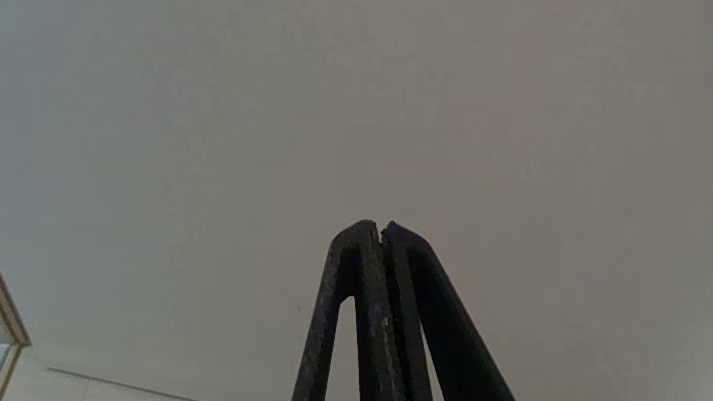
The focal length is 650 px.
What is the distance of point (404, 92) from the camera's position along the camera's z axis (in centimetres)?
60.0

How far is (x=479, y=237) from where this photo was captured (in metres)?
0.67

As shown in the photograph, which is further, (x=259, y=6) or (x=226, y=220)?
(x=226, y=220)

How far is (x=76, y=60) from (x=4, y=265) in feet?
1.23

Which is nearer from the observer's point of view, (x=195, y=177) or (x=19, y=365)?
(x=195, y=177)

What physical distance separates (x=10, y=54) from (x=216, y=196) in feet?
0.84

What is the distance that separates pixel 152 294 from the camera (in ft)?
2.72

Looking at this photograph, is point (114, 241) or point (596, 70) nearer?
point (596, 70)

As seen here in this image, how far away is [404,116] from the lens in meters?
0.61

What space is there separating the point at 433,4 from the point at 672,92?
20.7cm

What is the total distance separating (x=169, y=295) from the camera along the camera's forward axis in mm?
824

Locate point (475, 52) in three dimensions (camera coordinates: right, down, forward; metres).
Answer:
(0.098, -0.123, 0.567)

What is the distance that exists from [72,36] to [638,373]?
0.70 m

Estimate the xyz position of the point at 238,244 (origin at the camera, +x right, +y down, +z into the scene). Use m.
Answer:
(-0.138, 0.053, 0.748)

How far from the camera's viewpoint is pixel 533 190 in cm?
62.7

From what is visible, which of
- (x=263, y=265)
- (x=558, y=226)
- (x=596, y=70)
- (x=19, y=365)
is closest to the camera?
(x=596, y=70)

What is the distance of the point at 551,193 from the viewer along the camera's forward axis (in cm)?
62.3

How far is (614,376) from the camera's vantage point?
0.73 meters

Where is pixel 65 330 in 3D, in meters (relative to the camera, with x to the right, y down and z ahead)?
(-0.433, 0.193, 0.919)

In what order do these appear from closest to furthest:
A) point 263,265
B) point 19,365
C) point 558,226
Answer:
point 558,226
point 263,265
point 19,365

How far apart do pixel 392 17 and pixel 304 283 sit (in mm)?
325

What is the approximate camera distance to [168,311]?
84.3 centimetres

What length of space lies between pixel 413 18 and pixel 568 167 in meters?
0.19
